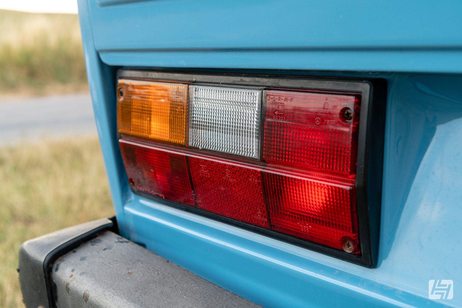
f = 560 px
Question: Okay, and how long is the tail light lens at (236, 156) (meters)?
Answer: 0.335 m or so.

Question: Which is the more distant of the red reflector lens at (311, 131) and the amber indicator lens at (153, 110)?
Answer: It's the amber indicator lens.

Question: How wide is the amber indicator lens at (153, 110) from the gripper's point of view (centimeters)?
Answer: The amber indicator lens at (153, 110): about 11.0 cm.

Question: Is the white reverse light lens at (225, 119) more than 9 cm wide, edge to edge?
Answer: Yes

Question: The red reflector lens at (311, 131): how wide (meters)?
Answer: 0.121 m

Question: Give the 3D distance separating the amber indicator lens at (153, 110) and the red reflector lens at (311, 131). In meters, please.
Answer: My estimate is 0.277 m.

